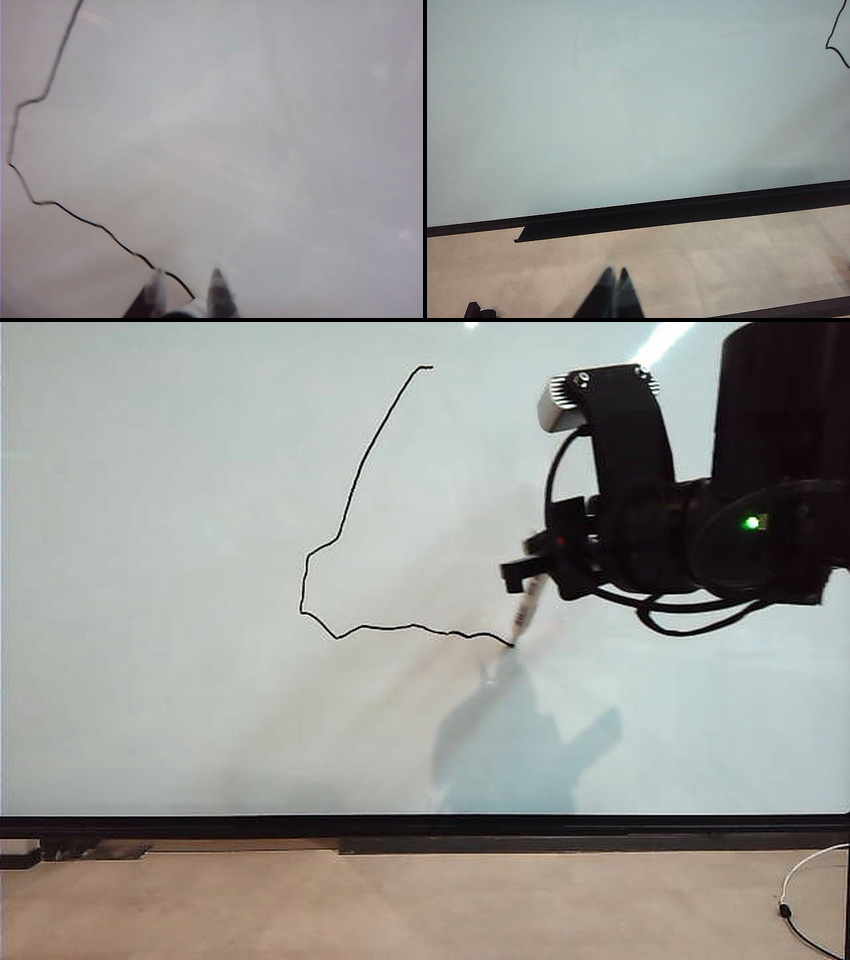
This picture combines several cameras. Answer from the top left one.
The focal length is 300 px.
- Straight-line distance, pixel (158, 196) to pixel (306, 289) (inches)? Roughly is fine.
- approx 4 in
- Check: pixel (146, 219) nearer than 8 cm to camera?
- No
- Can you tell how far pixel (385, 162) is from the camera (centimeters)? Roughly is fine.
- Maybe 13 cm.
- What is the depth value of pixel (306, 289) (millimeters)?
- That's 162 mm.
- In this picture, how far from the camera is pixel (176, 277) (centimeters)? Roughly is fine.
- About 20 cm.
